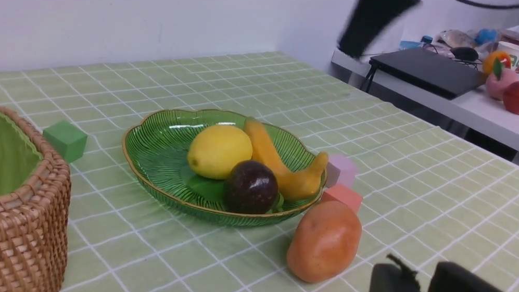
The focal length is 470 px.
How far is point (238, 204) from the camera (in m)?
0.499
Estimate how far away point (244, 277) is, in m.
0.437
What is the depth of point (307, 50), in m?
1.203
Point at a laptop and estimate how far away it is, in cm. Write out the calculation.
Pixel: (427, 69)
Endpoints: (387, 53), (474, 88)
Apparent span = √((474 − 387)² + (88 − 53)²) = 94 px
Real span ≈ 24.2 cm
Depth = focal length × real span / apparent span = 470 × 24.2 / 94 = 121.0 cm
